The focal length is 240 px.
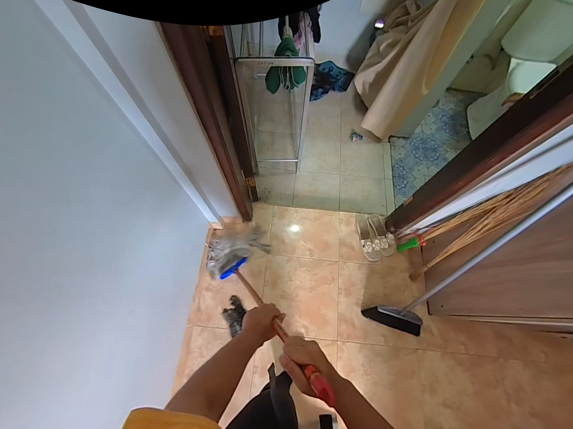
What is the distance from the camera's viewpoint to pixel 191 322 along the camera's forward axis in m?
1.215

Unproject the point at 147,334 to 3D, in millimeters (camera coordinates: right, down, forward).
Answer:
(-457, 397, 801)

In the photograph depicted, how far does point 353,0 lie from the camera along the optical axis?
1698 mm

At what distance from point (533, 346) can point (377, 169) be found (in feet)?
4.013

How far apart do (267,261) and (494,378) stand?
1.252 m

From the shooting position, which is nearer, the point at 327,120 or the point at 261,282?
the point at 261,282

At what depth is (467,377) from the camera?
118.2cm

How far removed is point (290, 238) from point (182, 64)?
1.032 m

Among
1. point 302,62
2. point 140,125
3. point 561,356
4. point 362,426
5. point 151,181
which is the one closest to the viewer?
point 362,426

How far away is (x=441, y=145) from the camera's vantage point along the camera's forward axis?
1817 millimetres

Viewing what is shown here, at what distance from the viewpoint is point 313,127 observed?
1.777 metres

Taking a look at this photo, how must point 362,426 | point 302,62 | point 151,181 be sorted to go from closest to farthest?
point 362,426, point 151,181, point 302,62

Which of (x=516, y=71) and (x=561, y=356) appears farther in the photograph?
(x=516, y=71)

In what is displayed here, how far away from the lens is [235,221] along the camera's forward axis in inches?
55.57

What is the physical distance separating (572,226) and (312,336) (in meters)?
1.057

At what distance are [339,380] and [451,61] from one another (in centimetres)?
175.1

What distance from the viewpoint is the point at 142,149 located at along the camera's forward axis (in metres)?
0.689

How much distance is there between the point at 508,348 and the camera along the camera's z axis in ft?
3.931

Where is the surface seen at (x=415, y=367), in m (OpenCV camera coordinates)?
(0.629, 0.747, 1.185)

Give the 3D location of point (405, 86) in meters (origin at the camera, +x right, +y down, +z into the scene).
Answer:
(0.670, -0.722, 1.371)

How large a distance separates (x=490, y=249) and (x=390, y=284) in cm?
63.0

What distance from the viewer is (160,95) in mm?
637

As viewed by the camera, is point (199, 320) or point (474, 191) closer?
point (474, 191)
